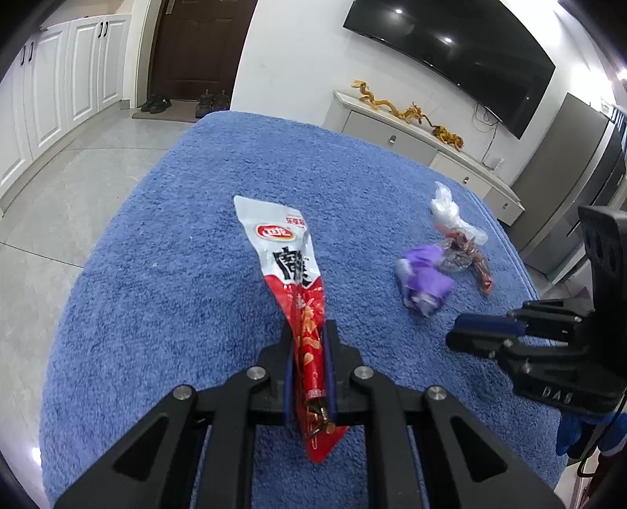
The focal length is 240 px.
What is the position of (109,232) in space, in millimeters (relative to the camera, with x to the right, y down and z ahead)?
(-159, -25, 141)

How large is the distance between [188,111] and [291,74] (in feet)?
2.86

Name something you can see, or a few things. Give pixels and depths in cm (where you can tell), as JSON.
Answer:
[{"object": "blue towel-covered table", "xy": [176, 235], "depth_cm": 16.0}, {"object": "wall TV", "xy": [450, 50]}, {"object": "low white cabinet", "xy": [392, 132], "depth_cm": 108.9}]

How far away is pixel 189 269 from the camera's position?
14.7 centimetres

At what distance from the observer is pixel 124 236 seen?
5.65 inches

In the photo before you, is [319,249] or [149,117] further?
[149,117]

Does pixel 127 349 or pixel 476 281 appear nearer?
pixel 127 349

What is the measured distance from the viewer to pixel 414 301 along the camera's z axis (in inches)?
6.54

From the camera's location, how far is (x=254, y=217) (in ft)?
0.42

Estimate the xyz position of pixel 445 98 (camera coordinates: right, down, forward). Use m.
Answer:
(0.883, -1.077, 1.104)

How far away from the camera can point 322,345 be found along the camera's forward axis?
109 mm

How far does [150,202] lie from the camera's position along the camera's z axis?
171 millimetres

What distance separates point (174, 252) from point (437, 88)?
5.536 ft

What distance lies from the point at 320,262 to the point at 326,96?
1.41 m

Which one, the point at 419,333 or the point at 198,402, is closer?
the point at 198,402

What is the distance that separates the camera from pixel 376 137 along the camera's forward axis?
1.12 metres

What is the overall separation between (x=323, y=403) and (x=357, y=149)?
36.4 centimetres

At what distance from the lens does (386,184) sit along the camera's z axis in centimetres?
30.1
